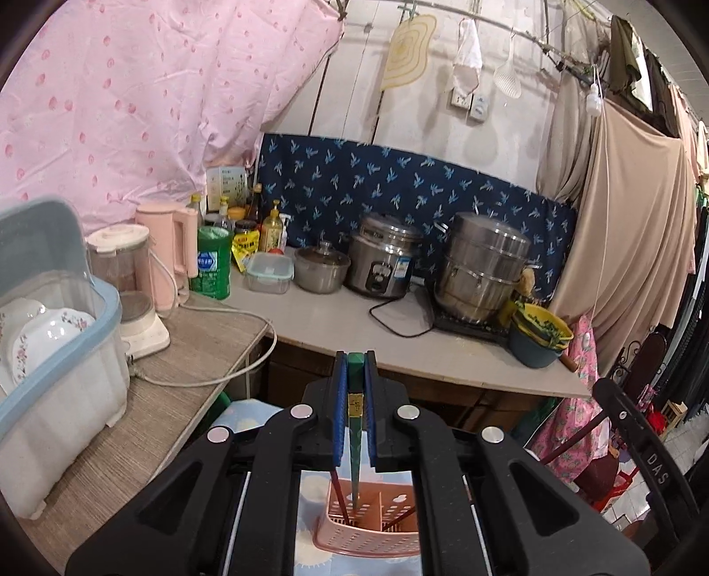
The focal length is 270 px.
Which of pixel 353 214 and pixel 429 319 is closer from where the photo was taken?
pixel 429 319

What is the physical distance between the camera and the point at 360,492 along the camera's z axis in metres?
0.252

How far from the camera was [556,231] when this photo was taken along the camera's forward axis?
3.066 feet

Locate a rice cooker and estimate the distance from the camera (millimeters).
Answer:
[383, 262], 861 millimeters

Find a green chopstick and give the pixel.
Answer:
[355, 448]

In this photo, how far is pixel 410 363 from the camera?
64.8 centimetres

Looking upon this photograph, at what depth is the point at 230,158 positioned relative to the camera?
90.1 centimetres

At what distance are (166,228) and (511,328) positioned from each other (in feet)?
3.344

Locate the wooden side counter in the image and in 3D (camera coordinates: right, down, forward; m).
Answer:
[146, 426], at (-0.315, 0.209, 0.281)

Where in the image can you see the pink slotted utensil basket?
[377, 532]

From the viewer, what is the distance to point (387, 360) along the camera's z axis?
64.2 cm

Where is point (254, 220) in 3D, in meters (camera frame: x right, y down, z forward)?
(-0.386, -0.253, 0.966)

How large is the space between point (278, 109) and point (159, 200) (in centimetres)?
65.8

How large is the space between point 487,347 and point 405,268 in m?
0.380

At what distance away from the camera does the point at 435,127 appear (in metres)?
1.008

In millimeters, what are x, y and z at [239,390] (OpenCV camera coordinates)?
(-331, 293, 686)

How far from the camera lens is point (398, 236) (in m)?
0.853

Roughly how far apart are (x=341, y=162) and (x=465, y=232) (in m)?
0.575

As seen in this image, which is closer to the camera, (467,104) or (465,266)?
(465,266)

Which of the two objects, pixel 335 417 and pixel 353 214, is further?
pixel 353 214

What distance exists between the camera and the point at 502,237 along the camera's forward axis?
69.9cm
